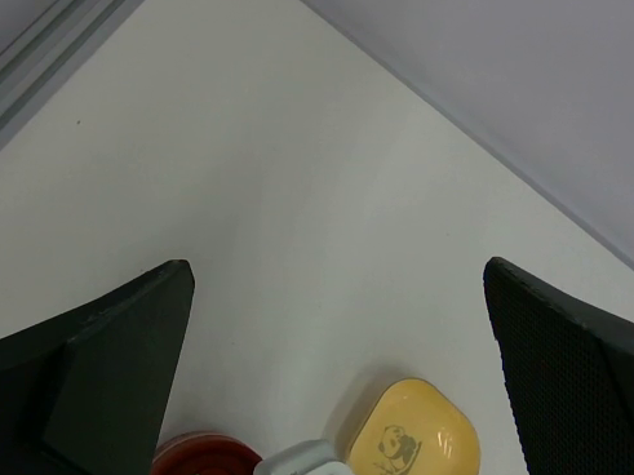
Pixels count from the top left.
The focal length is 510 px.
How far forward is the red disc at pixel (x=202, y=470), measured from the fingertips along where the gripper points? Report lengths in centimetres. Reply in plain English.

1.1 cm more.

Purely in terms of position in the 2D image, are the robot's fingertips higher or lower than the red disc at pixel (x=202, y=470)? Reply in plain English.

In the 2D image, the robot's fingertips appear higher than the red disc at pixel (x=202, y=470).

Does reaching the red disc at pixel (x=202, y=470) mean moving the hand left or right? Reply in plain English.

Left, I think.

